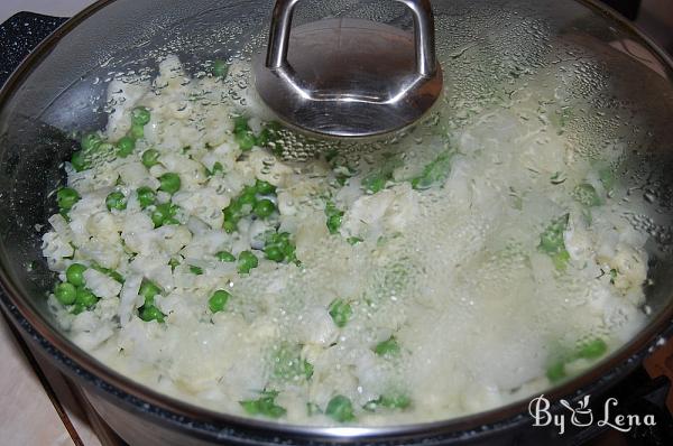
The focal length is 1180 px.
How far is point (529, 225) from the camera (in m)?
0.478
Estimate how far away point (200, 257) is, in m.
0.486
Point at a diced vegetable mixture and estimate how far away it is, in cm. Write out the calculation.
Position in the image: (339, 258)
Edge pixels: (47, 235), (644, 280)
Apparent span = sqrt((644 - 47)^2 + (280 - 235)^2) = 599 px
Actual span ≈ 24.0 cm
Distance = focal length * actual span / apparent span = 1180 * 24.0 / 599 = 47.3 cm
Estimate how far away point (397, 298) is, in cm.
45.9
